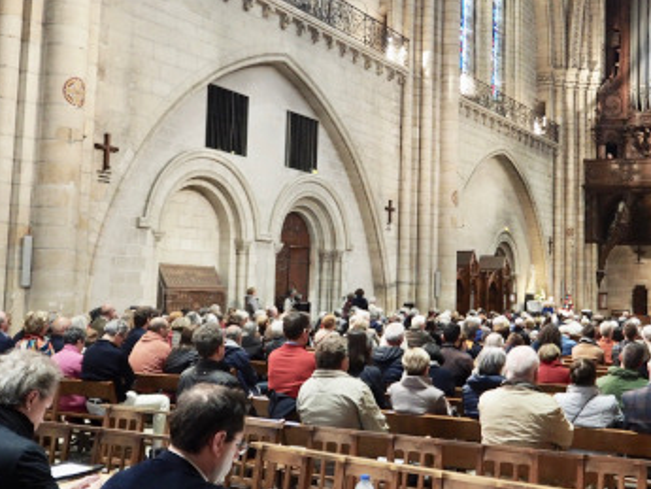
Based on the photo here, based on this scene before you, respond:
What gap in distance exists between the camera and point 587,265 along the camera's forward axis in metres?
26.6

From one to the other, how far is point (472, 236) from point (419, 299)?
437 cm

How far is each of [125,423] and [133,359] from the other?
252 cm

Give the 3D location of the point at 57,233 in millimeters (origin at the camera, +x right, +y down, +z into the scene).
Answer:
(-3231, -143, 10808)

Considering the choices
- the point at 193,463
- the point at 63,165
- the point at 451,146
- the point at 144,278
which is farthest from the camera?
the point at 451,146

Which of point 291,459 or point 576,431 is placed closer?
point 291,459

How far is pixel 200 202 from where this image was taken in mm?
14530

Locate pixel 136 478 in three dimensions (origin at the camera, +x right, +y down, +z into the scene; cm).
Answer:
(-49, 62, 235)

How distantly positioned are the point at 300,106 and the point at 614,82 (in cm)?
1454

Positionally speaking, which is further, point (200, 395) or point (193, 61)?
point (193, 61)

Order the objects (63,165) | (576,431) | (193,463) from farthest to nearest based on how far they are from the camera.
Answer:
(63,165) → (576,431) → (193,463)

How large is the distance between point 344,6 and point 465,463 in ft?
46.9

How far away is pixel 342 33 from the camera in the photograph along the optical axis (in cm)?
1681

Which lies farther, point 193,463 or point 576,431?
point 576,431

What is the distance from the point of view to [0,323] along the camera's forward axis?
26.1ft

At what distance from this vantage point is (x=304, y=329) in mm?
6805

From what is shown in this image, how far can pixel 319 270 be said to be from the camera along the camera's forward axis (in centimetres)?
1730

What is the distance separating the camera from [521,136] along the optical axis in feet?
81.5

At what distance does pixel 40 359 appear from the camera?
301 cm

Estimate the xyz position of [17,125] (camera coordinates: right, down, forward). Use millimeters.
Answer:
(-3672, -1433, 10703)

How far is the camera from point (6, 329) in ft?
29.3

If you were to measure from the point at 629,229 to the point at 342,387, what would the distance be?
22.8m

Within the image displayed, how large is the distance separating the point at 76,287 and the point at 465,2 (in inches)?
619
